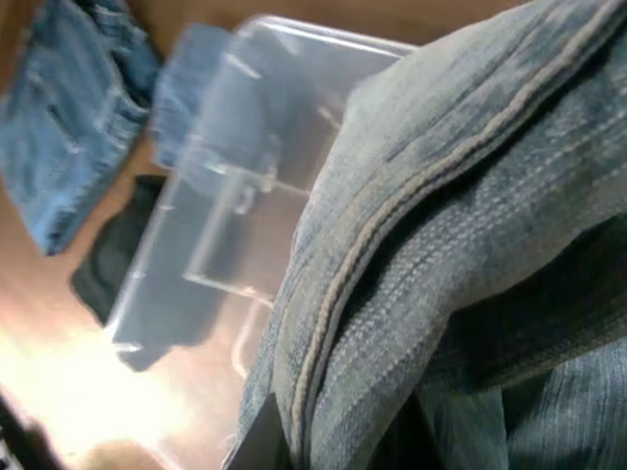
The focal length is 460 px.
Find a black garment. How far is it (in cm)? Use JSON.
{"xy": [98, 275], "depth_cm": 46.7}
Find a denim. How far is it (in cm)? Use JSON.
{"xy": [61, 125], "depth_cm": 55.3}
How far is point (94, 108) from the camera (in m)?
0.532
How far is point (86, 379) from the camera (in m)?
0.519
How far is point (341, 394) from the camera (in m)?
0.071
